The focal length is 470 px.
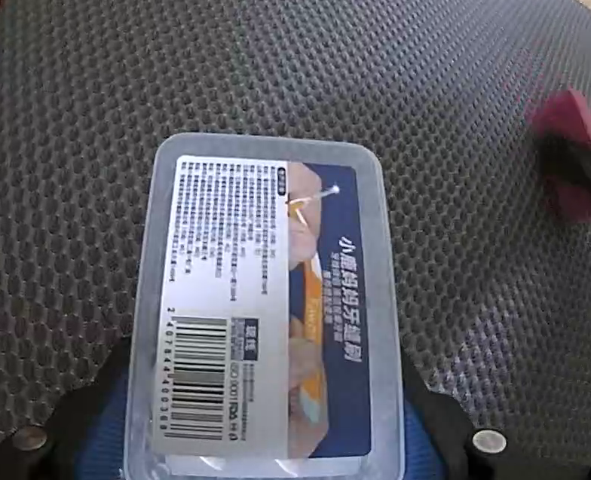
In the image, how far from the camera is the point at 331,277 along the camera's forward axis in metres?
0.097

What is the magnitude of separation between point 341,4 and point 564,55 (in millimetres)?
169

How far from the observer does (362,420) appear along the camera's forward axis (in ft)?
0.286

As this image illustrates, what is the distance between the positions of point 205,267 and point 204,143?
30 mm

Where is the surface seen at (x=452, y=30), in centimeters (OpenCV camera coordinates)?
(8.3, -10.7, 21.2)

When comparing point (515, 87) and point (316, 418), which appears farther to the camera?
point (515, 87)

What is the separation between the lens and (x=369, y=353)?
92 mm

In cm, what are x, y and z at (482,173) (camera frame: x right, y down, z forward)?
(7.8, -2.7, 18.0)

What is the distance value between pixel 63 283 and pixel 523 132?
205 mm

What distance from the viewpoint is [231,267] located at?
0.313ft

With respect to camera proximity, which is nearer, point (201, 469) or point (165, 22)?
point (201, 469)

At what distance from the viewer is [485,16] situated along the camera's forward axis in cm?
23.0

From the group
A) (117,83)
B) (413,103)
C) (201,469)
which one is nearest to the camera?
(201,469)

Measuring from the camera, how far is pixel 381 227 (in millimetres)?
102

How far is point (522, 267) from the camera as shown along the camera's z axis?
17.1 cm

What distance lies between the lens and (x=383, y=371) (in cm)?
9.1

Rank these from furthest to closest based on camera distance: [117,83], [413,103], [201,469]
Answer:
[413,103]
[117,83]
[201,469]

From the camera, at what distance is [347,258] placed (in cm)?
9.9

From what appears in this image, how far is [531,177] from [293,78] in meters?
0.118

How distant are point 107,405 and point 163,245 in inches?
1.41

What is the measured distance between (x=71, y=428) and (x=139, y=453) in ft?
0.049

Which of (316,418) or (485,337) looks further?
(485,337)

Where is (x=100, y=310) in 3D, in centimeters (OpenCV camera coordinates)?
(-5.5, 2.0, 12.2)
